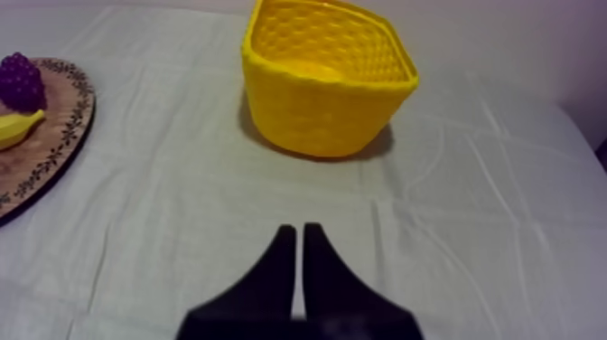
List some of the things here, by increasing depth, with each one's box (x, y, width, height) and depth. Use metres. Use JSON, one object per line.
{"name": "brown decorated plate", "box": [0, 59, 95, 167], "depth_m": 0.270}
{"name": "yellow basket", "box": [242, 0, 176, 156], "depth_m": 0.301}

